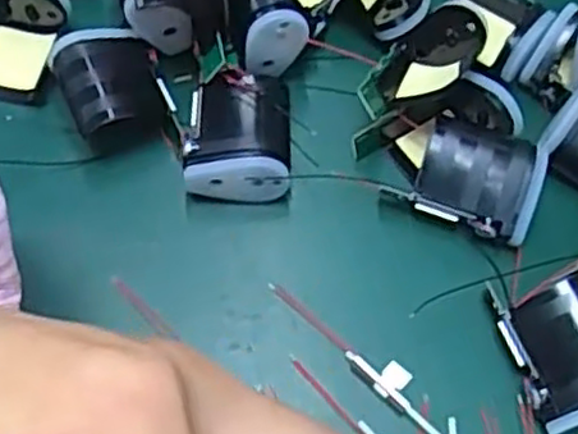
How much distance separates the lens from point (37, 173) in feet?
1.006

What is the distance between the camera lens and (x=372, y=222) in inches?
12.24

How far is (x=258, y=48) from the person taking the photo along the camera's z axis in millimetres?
304

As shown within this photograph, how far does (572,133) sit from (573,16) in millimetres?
51

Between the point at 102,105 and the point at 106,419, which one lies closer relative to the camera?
the point at 106,419

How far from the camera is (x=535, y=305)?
270 mm

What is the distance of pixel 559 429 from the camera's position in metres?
0.264

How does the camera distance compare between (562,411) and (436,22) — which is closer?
(562,411)

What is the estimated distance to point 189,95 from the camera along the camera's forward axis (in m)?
0.309

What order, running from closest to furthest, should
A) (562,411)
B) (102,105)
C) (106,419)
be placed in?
(106,419) → (562,411) → (102,105)

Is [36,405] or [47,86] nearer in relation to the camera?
[36,405]

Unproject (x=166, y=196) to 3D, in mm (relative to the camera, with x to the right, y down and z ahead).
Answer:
(-45, -8, 315)

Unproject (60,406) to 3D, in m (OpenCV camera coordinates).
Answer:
(-0.040, 0.033, 0.150)

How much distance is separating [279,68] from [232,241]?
0.067m

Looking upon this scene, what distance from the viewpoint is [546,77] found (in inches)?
12.39

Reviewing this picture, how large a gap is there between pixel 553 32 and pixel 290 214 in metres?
0.119

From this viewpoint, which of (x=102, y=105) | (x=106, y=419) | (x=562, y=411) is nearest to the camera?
(x=106, y=419)

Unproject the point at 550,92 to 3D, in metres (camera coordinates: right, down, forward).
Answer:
(0.099, -0.047, 0.319)

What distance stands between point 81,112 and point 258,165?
6.4 centimetres

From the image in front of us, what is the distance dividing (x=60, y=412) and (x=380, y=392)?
14.4 cm

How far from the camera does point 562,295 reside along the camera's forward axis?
0.877 feet

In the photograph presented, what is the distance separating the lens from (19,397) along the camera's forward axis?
0.497ft

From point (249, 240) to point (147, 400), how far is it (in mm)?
167
